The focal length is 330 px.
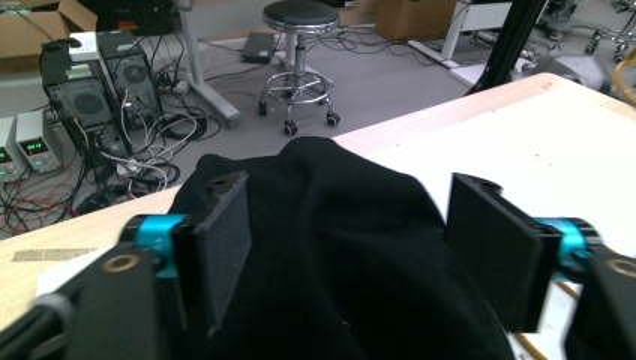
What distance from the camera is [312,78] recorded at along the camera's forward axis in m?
1.785

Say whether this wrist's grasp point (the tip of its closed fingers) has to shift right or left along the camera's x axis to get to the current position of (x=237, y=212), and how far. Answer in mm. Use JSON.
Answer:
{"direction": "left", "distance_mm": 33}

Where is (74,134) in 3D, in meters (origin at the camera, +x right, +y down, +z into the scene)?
(-0.878, -0.165, 1.161)

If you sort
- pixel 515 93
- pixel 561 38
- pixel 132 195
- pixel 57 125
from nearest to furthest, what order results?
pixel 515 93 < pixel 132 195 < pixel 57 125 < pixel 561 38

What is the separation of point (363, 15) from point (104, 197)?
240.9 cm

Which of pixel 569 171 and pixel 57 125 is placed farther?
pixel 57 125

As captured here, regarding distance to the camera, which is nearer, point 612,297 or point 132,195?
point 612,297

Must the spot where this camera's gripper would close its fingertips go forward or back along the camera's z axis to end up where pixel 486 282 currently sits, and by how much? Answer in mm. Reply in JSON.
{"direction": "back", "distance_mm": 27}

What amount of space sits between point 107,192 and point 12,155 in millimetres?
381

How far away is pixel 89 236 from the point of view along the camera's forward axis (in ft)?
1.046

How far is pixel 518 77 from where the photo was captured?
1.916 metres

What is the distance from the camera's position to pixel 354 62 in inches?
85.82

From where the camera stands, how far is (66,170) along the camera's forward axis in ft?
4.186

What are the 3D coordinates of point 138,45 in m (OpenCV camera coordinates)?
(-0.762, -0.570, 1.371)

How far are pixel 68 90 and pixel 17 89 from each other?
0.999 metres

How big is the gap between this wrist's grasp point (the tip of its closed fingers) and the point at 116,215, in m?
0.319

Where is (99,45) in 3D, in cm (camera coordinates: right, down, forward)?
(-89.2, -54.8, 131.7)

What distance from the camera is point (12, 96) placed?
1663 mm

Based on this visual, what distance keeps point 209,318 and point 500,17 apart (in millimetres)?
2606

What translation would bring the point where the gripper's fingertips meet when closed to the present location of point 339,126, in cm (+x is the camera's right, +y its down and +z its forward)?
(9.5, -26.7, 147.8)

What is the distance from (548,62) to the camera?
1.849m

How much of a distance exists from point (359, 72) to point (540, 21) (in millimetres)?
2135

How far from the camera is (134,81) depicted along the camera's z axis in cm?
135.5

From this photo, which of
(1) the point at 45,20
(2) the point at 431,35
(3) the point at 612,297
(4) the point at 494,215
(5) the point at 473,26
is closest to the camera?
(3) the point at 612,297

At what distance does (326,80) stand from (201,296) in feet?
5.590

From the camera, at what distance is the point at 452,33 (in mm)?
2124

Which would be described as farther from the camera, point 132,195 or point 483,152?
point 132,195
